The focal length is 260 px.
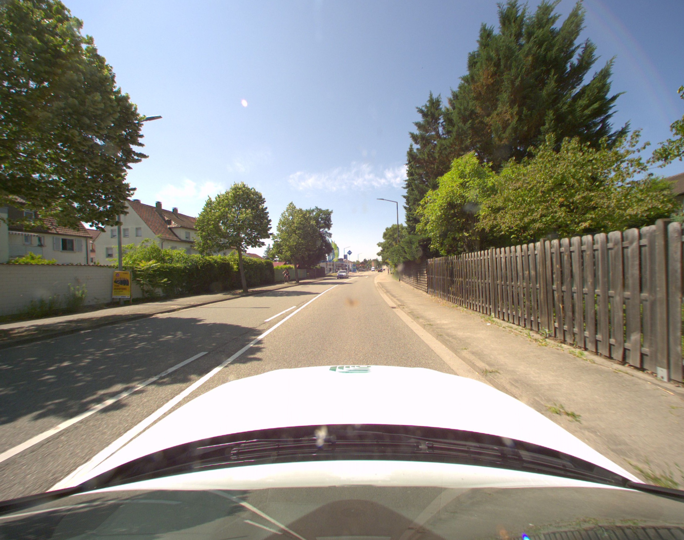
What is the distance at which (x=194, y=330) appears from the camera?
20.9 ft

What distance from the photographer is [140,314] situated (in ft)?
28.4

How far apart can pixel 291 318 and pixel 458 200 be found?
22.3 feet

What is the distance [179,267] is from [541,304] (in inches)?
704

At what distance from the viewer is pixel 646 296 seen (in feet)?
10.5

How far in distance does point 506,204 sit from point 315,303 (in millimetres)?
7974

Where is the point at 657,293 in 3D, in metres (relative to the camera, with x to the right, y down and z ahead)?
(3.75, 0.30, 3.09)

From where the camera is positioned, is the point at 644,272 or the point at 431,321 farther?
the point at 431,321

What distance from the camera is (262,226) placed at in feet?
55.9

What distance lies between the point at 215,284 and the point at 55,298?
9.14 metres

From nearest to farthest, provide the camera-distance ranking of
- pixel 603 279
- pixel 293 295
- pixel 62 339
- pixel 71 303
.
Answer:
pixel 603 279 → pixel 62 339 → pixel 71 303 → pixel 293 295

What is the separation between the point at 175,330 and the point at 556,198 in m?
9.69

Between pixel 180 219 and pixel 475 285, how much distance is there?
50821 millimetres

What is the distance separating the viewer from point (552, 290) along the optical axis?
4.75m

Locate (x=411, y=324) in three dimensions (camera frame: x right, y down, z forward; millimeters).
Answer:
(1752, 1497, 6935)

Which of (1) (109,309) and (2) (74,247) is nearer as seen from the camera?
(1) (109,309)

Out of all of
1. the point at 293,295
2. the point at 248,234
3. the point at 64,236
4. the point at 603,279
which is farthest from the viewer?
the point at 64,236

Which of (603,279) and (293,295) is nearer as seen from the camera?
(603,279)

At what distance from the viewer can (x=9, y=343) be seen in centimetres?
535

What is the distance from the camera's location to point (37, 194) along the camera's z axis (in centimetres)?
697

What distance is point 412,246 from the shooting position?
14361 mm

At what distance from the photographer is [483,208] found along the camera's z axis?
763 cm

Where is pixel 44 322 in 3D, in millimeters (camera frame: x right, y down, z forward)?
(-8551, 1503, 7253)
